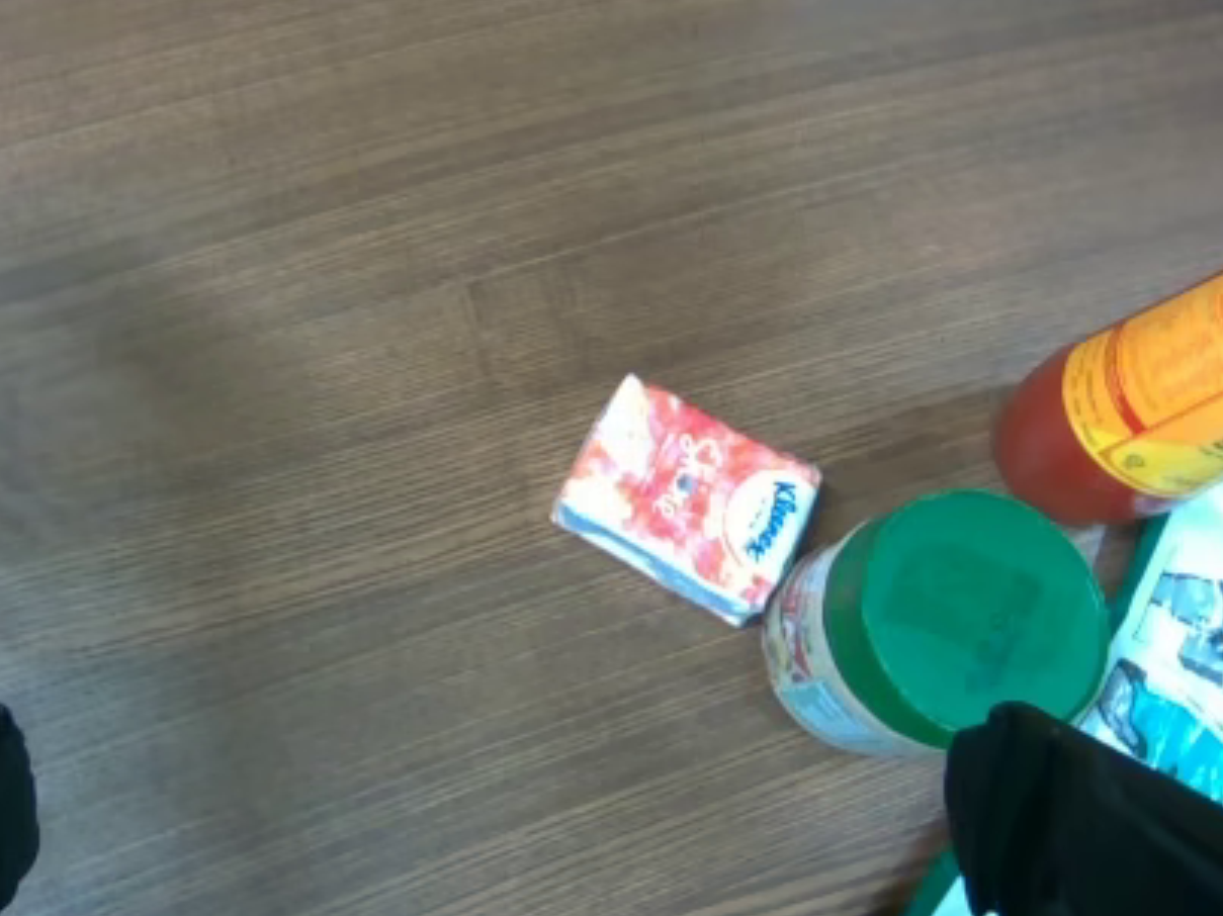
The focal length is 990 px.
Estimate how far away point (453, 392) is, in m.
0.352
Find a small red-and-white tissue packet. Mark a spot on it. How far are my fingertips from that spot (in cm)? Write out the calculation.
Where the fingertips would meet: pixel (497, 754), depth ≈ 9.5 cm
Small red-and-white tissue packet: pixel (681, 495), depth ≈ 31.6 cm
Forward = object depth - fingertip depth = 31.6 - 9.5 = 22.1 cm
Right of the fingertips ≈ 5.7 cm
Down from the fingertips ≈ -0.5 cm
Straight-line distance = sqrt(forward^2 + right^2 + down^2) = sqrt(22.1^2 + 5.7^2 + (-0.5)^2) = 22.8 cm
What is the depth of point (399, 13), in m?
0.411
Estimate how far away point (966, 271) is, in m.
0.383
